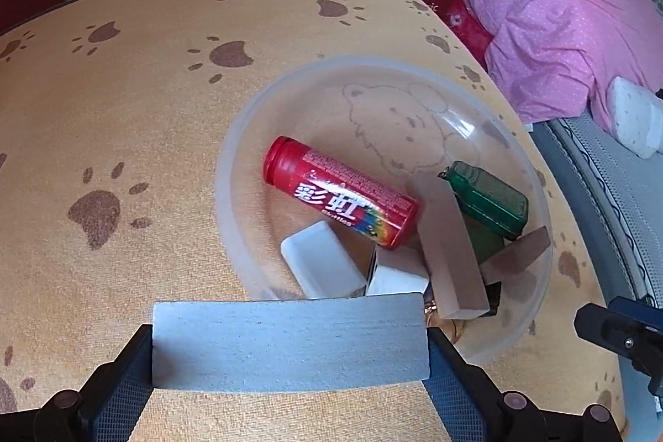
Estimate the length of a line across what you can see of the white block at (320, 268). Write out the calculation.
True span: about 3.0 cm
Opposite edges: (298, 281), (347, 253)
Apparent span = sqrt((347 - 298)^2 + (281 - 253)^2) = 56 px
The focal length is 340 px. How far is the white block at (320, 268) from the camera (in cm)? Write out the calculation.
Depth = focal length * true span / apparent span = 340 * 3.0 / 56 = 18.2 cm
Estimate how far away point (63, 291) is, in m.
0.182
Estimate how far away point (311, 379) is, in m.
0.097
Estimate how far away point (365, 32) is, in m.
0.302
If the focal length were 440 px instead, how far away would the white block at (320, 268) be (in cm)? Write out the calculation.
Depth = focal length * true span / apparent span = 440 * 3.0 / 56 = 23.6 cm
